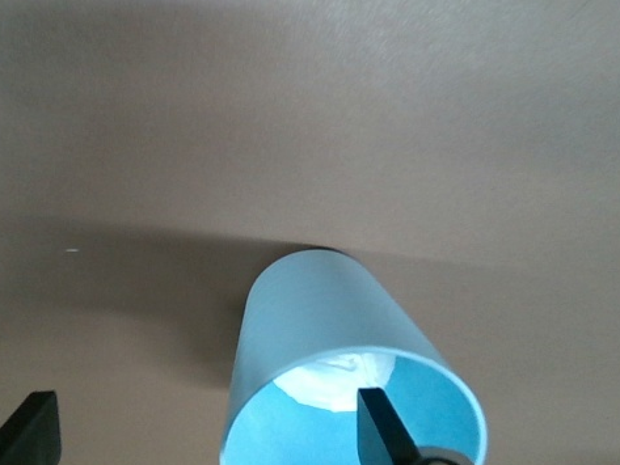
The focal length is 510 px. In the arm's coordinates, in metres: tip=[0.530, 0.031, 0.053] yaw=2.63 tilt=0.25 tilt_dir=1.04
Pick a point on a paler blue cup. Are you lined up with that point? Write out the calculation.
Paler blue cup: pixel (316, 308)
Where the gripper would land: (216, 303)
Gap right in the picture ≈ 0.034 m
Gap up in the picture ≈ 0.029 m
Picture right, in the arm's axes = (cos(yaw), sin(yaw)) = (cos(2.63), sin(2.63)) = (-0.872, 0.490)
Picture up, in the arm's axes = (-sin(yaw), cos(yaw)) = (-0.490, -0.872)
Move = gap right × picture right + gap up × picture up = 0.034 × (-0.872, 0.490) + 0.029 × (-0.490, -0.872) = (-0.044, -0.009) m
New position = tip + move = (0.530, 0.031) + (-0.044, -0.009) = (0.486, 0.022) m
Length of the move = √((-0.044)² + (-0.009)²) = 0.045 m
Lined up (within 0.02 m)? 0.045 ≥ 0.02, so no
